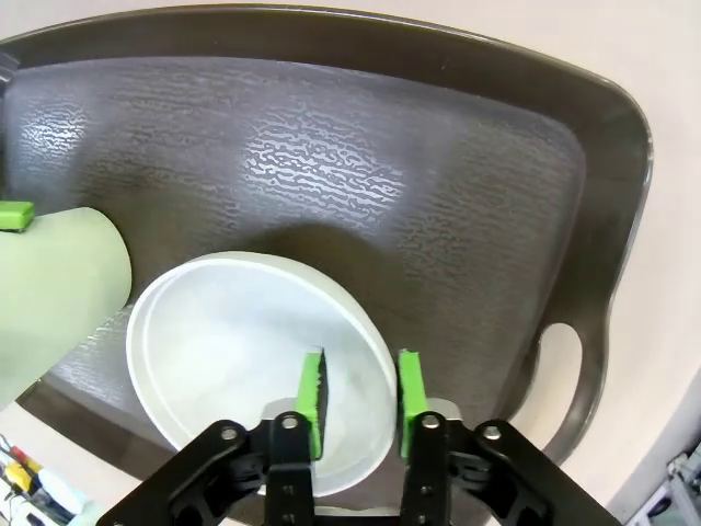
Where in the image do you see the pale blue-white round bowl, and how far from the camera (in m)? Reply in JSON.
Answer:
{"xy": [220, 351], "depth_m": 0.170}

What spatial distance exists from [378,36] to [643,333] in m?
0.189

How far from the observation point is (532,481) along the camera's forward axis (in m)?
0.079

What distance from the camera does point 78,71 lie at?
0.165m

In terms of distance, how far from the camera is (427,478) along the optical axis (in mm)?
85

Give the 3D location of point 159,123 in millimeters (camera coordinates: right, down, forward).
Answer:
(-93, -71, 168)

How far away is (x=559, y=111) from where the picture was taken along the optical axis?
0.443 feet

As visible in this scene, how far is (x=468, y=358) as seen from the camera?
184 millimetres

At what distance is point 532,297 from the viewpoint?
0.169 m

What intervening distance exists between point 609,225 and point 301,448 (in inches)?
5.50

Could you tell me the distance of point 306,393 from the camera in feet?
0.392

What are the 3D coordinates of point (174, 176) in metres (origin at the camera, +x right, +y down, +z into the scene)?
(-0.085, -0.045, 0.176)

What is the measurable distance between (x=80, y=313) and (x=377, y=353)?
14.0 centimetres

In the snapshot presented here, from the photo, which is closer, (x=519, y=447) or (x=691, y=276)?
(x=519, y=447)

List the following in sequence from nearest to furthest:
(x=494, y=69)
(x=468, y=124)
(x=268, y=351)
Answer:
(x=494, y=69) → (x=468, y=124) → (x=268, y=351)

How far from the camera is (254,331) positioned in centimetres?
16.9

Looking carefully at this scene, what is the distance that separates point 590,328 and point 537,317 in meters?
0.029

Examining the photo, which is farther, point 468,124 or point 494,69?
point 468,124
